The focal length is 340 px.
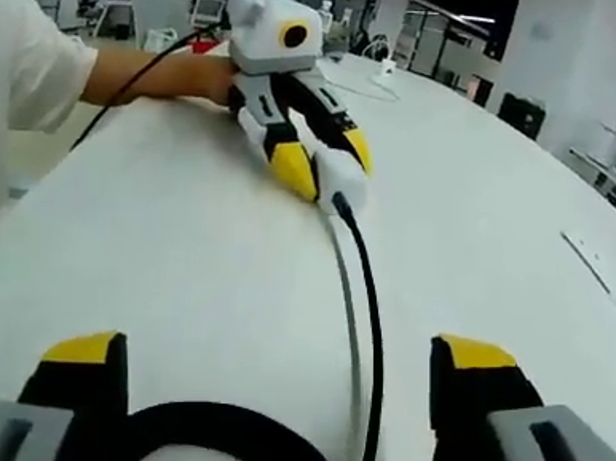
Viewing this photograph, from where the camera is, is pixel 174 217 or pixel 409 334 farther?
pixel 174 217

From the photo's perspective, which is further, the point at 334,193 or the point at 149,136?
the point at 149,136

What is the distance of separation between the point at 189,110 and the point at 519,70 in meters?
3.386

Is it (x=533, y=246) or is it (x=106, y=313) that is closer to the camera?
(x=106, y=313)

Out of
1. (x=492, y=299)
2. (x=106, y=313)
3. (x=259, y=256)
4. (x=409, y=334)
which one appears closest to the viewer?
(x=106, y=313)

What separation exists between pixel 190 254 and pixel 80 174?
120 millimetres

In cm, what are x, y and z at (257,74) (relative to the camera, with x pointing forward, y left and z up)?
(27.9, 4.4, 14.1)

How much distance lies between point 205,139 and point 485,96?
3751 millimetres

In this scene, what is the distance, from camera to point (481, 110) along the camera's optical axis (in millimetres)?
1200

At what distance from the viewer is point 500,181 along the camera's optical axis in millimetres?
482

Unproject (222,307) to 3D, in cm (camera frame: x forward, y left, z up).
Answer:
(16.4, 4.2, -3.9)

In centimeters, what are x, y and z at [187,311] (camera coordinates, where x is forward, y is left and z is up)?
(15.5, 5.8, -4.1)

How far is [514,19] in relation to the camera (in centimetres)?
251.5

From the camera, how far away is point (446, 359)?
0.336 ft

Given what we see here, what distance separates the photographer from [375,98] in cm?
72.3

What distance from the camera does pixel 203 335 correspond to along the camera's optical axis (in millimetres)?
147

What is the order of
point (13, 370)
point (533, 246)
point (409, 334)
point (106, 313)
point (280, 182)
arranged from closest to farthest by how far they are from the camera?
point (13, 370)
point (106, 313)
point (409, 334)
point (280, 182)
point (533, 246)

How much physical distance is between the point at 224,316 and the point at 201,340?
0.74 inches

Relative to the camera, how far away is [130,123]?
30.1 centimetres

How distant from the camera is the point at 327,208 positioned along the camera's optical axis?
25.4 centimetres

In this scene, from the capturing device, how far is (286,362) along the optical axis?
0.487 ft

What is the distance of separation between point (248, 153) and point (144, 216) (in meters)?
0.138

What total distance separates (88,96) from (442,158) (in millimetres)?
514
